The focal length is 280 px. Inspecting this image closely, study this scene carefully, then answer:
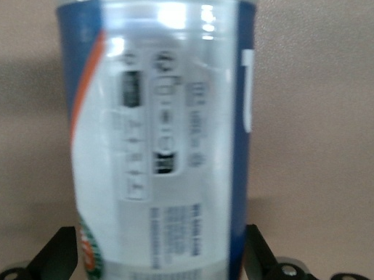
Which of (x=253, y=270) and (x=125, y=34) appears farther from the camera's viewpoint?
(x=253, y=270)

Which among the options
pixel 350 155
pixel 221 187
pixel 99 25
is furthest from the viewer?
pixel 350 155

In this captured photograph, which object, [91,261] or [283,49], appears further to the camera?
[283,49]

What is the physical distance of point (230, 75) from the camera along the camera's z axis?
0.306ft

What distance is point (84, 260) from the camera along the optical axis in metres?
0.107

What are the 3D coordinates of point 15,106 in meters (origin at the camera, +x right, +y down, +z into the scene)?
(-0.089, -0.017, 0.140)

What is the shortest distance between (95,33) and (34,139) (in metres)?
0.092

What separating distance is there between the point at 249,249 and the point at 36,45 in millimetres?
142

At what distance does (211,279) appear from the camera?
10.6 cm

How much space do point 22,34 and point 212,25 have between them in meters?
0.100

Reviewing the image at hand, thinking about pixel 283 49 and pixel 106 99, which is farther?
pixel 283 49

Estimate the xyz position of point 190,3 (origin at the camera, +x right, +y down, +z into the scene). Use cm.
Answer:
(0.1, -4.0, 8.0)

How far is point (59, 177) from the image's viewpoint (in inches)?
6.02

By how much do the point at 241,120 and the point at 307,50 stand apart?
0.215ft

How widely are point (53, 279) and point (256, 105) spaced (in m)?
0.125

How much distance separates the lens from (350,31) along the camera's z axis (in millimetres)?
138

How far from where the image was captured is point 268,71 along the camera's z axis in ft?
0.465

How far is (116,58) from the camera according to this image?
0.262ft

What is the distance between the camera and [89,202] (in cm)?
9.6

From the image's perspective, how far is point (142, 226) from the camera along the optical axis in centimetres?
9.4

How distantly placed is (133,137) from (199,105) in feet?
0.074

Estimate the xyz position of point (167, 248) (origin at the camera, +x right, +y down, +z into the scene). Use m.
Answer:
(-0.007, 0.037, 0.097)

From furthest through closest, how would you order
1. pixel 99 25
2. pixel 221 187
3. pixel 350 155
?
pixel 350 155, pixel 221 187, pixel 99 25
